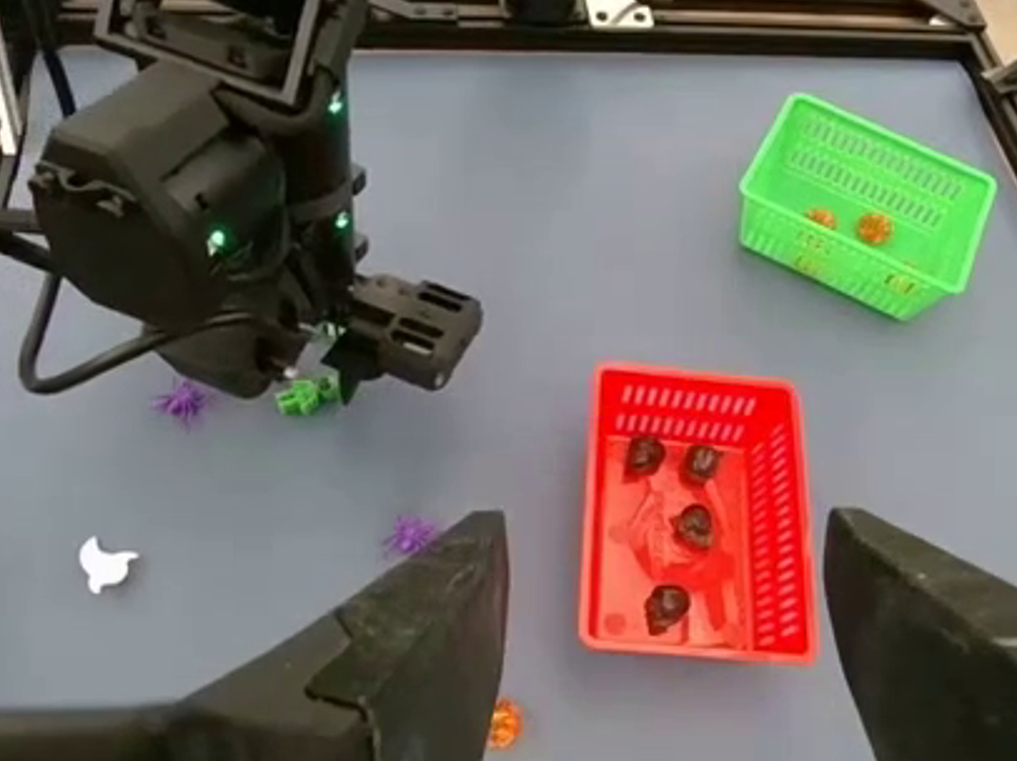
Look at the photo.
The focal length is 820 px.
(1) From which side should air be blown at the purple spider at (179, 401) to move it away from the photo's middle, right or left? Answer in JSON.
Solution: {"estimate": "right"}
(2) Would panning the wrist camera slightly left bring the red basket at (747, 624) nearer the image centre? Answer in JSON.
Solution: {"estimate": "no"}
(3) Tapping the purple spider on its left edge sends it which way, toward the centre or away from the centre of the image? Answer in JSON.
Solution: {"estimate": "toward the centre"}
